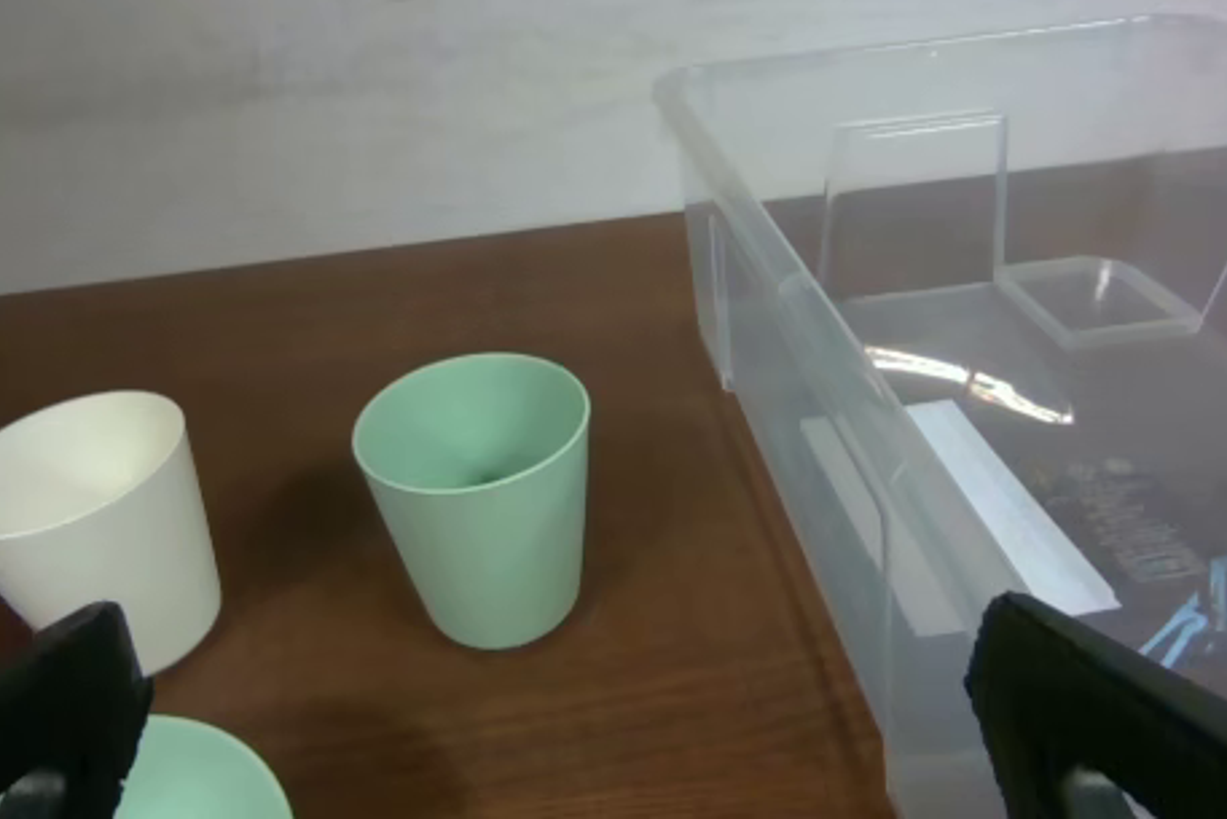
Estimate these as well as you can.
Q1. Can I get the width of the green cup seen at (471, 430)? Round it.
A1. 7 centimeters

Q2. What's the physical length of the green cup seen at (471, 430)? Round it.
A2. 10 centimeters

